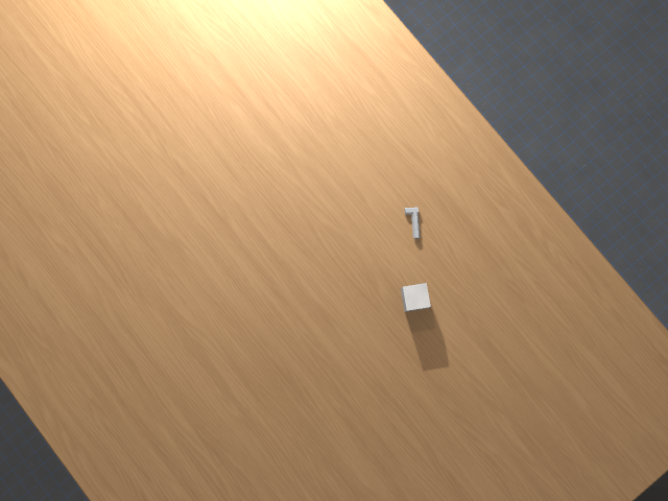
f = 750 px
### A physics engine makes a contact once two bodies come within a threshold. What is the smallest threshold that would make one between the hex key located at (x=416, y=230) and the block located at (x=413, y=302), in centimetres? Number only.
5.8

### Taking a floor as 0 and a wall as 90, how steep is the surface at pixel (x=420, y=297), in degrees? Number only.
0

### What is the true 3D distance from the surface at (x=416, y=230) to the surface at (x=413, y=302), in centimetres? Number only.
9.3

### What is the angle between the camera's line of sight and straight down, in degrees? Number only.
8

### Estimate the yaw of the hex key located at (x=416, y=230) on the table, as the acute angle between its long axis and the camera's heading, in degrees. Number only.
3

